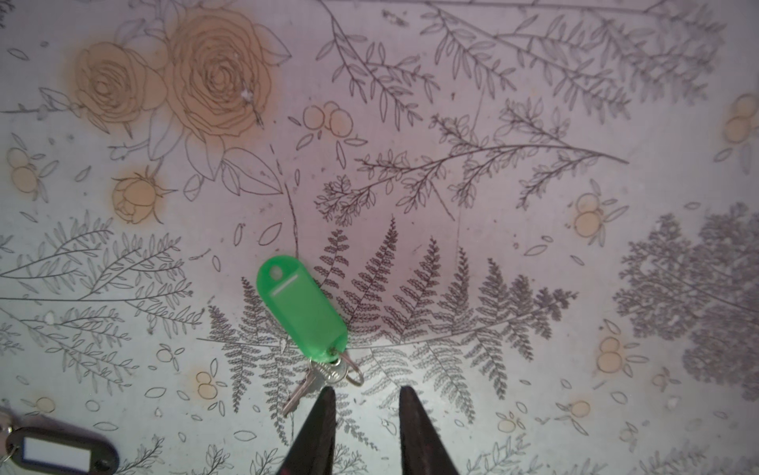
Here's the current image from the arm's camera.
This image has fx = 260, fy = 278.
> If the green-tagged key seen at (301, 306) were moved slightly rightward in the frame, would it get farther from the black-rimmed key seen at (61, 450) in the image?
yes
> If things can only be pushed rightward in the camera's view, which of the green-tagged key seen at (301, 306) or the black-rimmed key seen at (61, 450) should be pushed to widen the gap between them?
the green-tagged key
